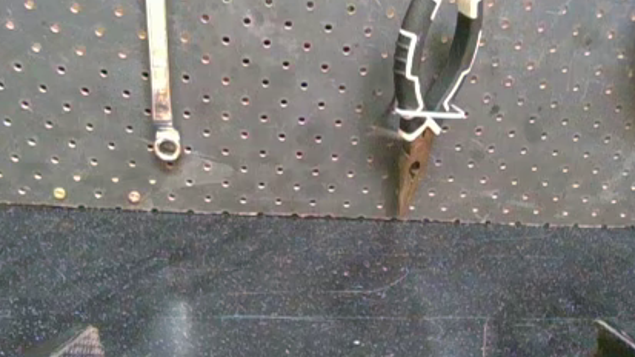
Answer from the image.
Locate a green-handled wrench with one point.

green-handled wrench not found

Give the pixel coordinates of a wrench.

[154, 17]

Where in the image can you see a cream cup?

not in frame

